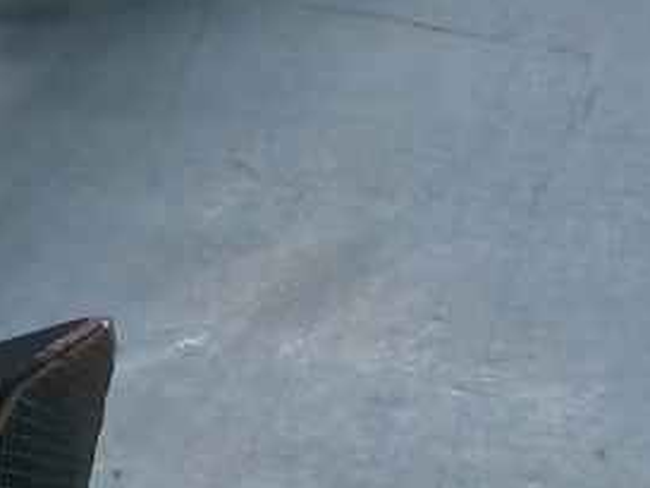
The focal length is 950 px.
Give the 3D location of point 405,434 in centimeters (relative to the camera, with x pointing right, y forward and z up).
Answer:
(1.3, 15.6, -3.2)

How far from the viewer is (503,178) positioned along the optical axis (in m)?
0.19

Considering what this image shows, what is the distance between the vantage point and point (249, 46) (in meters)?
0.24

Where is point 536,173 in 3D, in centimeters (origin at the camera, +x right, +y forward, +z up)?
(4.2, 18.6, 1.4)

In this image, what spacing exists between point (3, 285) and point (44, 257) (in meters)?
0.01

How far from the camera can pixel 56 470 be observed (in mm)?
87

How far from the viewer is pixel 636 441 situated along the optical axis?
0.14m

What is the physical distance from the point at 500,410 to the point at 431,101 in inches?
3.12

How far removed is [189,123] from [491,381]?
0.341ft

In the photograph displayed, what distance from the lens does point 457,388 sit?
15.9 centimetres

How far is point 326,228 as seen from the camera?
191mm

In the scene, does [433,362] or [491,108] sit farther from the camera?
[491,108]

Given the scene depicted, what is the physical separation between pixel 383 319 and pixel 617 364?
0.137 ft

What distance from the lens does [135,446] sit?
169 millimetres

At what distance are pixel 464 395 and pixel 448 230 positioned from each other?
3.7cm

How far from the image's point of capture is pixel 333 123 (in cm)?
21.1

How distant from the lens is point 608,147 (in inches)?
7.32

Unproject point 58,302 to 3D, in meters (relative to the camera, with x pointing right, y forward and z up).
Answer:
(-0.055, 0.197, -0.012)

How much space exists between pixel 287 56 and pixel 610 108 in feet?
0.26
